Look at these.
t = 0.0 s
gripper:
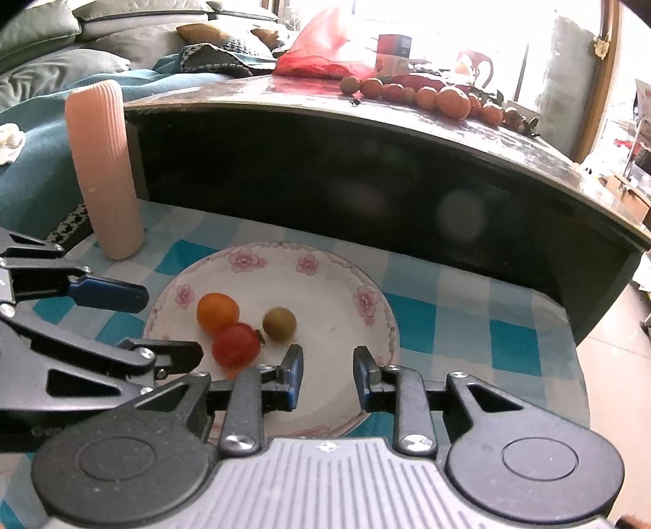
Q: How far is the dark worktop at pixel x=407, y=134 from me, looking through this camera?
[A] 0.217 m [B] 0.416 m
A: [A] 0.217 m
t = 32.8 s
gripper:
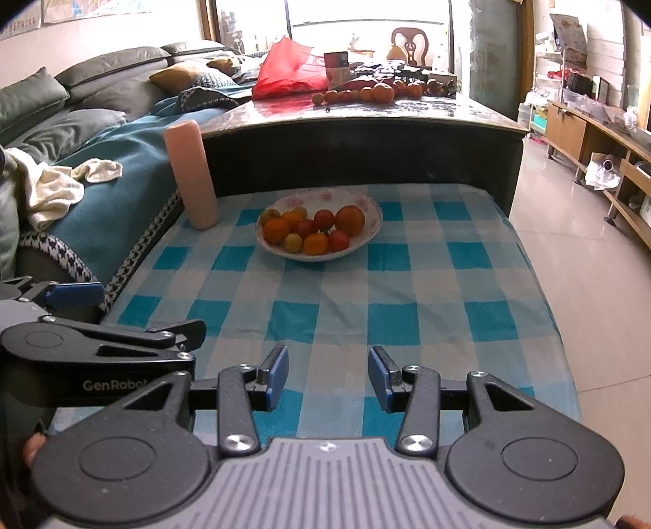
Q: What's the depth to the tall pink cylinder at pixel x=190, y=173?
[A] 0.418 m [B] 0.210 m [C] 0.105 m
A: [A] 0.418 m
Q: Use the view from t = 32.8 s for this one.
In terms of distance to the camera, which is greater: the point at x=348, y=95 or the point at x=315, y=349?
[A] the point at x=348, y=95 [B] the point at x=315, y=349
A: [A] the point at x=348, y=95
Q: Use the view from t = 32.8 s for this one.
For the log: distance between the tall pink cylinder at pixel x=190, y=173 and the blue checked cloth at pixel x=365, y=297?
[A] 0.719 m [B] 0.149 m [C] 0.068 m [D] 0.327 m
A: [D] 0.327 m
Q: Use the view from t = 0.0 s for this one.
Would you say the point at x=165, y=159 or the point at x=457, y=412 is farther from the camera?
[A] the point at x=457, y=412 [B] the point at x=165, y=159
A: [B] the point at x=165, y=159
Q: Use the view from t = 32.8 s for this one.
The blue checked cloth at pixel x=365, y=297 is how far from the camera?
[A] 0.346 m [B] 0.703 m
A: [A] 0.346 m
